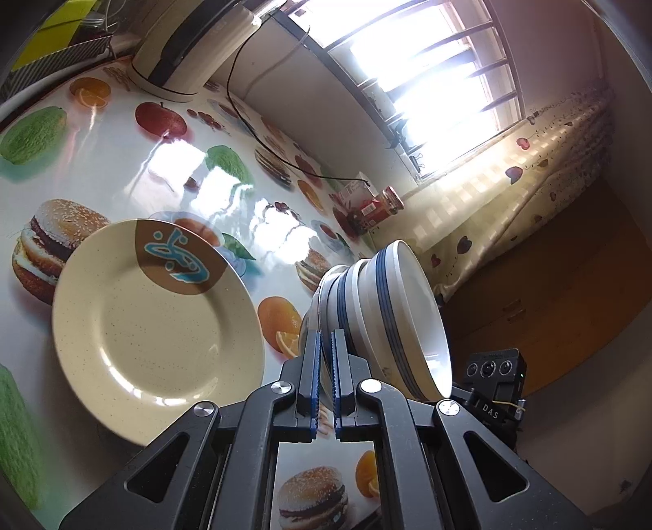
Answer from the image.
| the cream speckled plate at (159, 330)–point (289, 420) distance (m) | 0.110 |
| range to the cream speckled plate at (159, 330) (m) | 0.128 |
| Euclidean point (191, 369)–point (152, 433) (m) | 0.053 |
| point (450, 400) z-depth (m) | 0.068 |
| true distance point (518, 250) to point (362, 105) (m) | 0.972 |
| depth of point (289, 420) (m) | 0.068 |
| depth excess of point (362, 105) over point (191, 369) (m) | 0.413 |
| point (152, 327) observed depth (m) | 0.125 |
